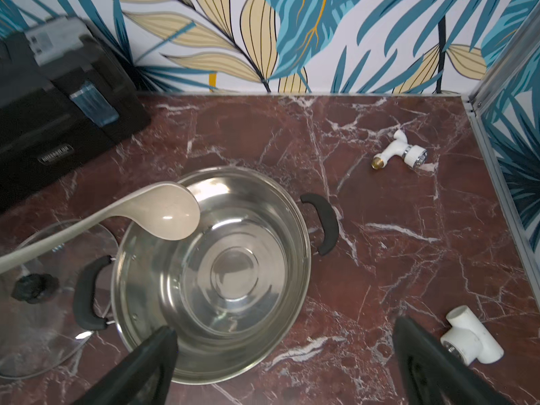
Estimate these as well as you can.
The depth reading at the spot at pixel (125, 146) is 56.5cm.
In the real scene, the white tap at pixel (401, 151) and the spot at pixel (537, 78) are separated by 28.2cm, point to point.
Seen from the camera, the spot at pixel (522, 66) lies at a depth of 43.8cm.
